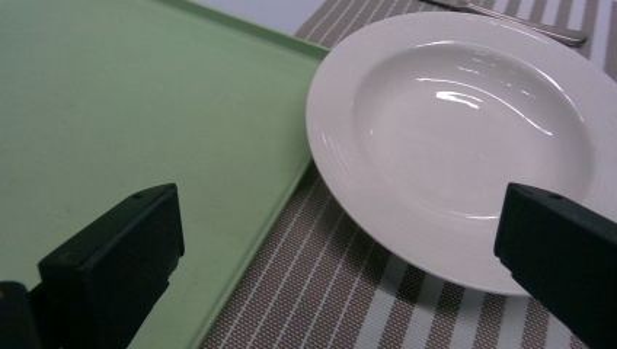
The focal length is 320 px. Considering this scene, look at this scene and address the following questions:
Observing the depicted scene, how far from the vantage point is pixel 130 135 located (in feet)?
0.766

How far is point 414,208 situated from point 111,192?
19.9 centimetres

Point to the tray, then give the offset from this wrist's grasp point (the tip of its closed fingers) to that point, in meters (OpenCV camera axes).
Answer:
(146, 109), offset (-0.135, -0.057, 0.133)

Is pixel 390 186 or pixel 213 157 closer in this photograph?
pixel 390 186

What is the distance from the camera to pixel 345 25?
0.297 meters

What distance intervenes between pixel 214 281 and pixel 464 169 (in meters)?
0.176

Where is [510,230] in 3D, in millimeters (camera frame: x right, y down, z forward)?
(55, 15, 85)

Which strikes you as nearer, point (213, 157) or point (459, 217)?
point (459, 217)

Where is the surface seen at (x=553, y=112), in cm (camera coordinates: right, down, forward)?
(17.4, -4.4, 22.2)

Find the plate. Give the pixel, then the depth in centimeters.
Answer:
[473, 124], 23.2 centimeters

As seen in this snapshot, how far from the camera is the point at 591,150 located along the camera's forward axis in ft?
0.650

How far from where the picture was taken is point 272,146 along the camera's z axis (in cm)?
22.9

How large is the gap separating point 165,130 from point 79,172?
2.50 inches

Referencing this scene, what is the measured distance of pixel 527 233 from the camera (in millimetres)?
80

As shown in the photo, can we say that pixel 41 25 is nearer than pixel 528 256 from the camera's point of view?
No

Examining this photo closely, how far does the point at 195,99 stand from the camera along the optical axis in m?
0.250

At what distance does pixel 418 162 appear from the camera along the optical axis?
0.215 m

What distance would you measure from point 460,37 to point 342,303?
0.216 meters

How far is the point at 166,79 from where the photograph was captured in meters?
0.261
